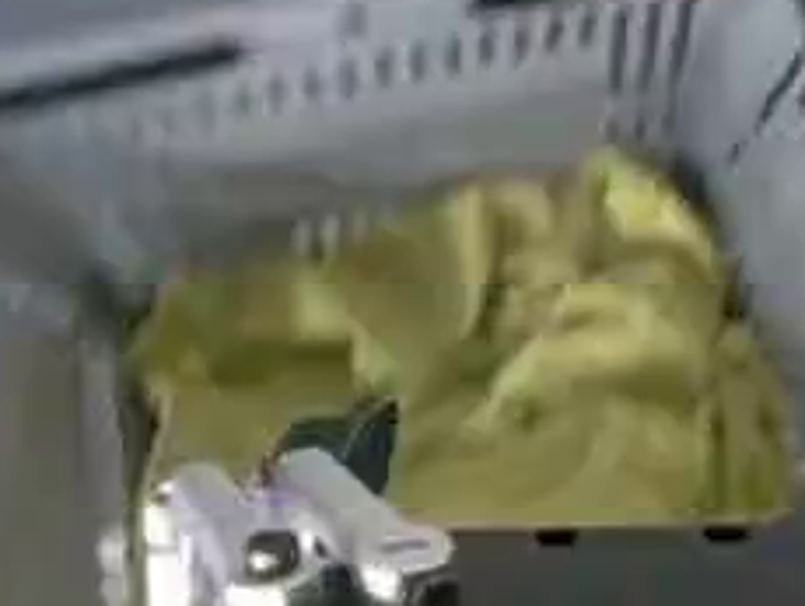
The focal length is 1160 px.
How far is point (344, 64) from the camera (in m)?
0.49
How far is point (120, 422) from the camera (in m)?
0.57
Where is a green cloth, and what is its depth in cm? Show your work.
Pixel: (519, 317)
Edges: (134, 349), (750, 335)
Apparent size = √((750 − 134)² + (349 − 335)²) = 616 px
True size ≈ 30.7 cm
Depth = focal length × true size ÷ apparent size = 1160 × 30.7 ÷ 616 = 57.8 cm
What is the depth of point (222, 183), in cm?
54.4
